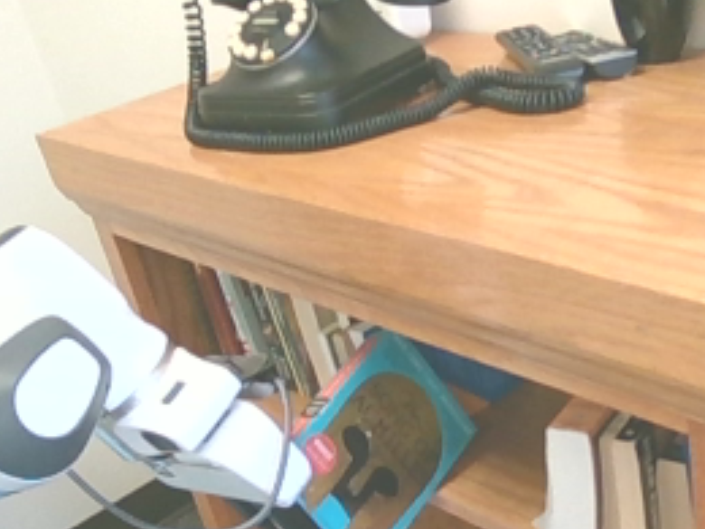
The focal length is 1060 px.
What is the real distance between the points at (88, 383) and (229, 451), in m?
0.103
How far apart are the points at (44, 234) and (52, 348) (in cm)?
9.2
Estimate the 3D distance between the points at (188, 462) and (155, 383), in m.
0.090
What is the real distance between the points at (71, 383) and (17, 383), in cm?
3.6
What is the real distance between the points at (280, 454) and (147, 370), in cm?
10.9
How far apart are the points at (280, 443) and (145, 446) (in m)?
0.096
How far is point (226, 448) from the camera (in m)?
0.733
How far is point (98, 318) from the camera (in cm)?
71.8
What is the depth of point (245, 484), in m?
0.772
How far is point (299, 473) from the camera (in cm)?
76.2
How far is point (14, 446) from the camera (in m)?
0.645
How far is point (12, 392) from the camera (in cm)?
64.3
